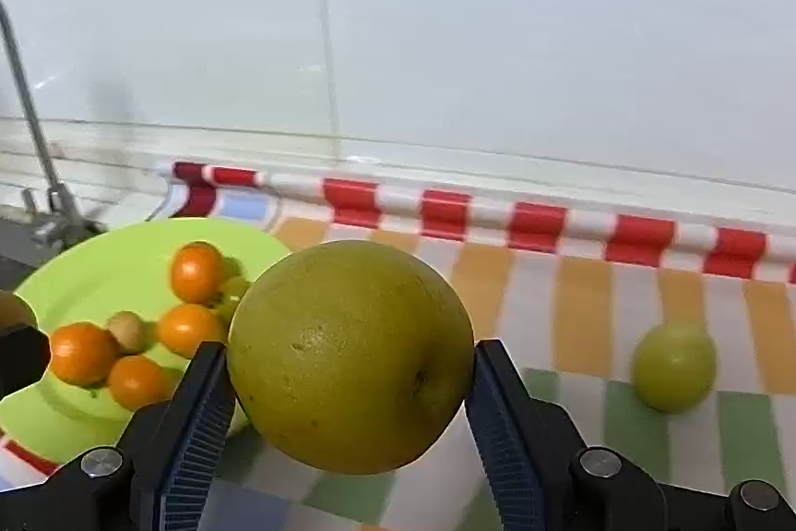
If a function returns true when its first argument is nearer the camera, does `check(the large yellow-green fruit near (x=349, y=341), the sink faucet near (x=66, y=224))` return true?
1: yes 2: no
1
Which side edge of the image does the sink faucet fail to be nearer to than the large yellow-green fruit near (x=349, y=341), left or right?
1: right 2: left
1
Seen from the camera, which direction should I sweep my arm to get from the sink faucet over to the large yellow-green fruit near (x=349, y=341): left or right?
1: right 2: left
1
Under the convention that brightness falls off with distance from the lens in a depth image, which object shows up more dimly, the large yellow-green fruit near (x=349, y=341) or the sink faucet?
1: the large yellow-green fruit 2: the sink faucet
2
